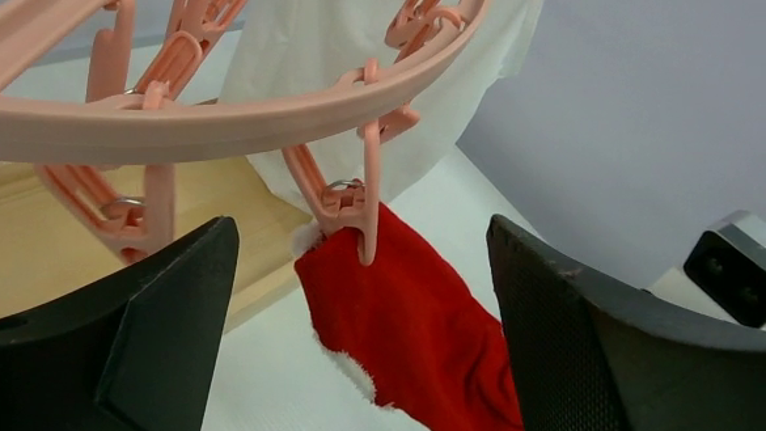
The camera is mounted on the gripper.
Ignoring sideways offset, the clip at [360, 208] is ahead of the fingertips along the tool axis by 1.4 centimetres.
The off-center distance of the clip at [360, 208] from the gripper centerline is 0.1 centimetres to the right.
